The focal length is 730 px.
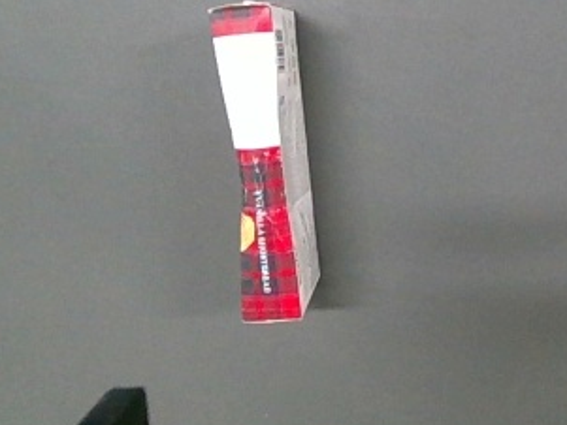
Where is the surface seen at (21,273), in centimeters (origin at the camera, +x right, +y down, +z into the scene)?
(-19.2, 4.4, 59.2)

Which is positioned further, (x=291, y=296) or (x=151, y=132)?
(x=151, y=132)

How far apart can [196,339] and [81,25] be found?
0.246 meters

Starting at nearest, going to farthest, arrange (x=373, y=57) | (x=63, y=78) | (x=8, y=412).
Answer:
(x=373, y=57) < (x=63, y=78) < (x=8, y=412)

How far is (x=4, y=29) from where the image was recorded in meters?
0.546

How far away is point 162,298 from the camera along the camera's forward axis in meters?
0.579

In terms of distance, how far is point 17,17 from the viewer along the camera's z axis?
0.542 meters

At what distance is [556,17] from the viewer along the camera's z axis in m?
0.478

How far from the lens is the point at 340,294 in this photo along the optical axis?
0.557 m

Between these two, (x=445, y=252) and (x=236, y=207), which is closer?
(x=445, y=252)

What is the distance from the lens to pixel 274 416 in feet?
1.942

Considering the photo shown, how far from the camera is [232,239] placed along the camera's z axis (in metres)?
0.581

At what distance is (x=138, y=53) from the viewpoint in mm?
534

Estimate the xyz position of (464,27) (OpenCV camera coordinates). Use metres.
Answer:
(0.125, -0.130, 0.491)

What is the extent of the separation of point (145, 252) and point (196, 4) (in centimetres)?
18.7

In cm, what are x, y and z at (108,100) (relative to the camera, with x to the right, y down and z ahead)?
(-12.3, -8.1, 54.7)

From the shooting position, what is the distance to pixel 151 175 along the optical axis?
556 mm

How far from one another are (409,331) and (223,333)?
0.143 metres

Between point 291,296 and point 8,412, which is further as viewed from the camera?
point 8,412

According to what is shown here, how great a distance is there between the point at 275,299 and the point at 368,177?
0.109m

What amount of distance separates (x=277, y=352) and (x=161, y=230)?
12.8 centimetres

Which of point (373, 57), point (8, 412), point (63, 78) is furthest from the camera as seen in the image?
point (8, 412)

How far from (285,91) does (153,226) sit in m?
0.166
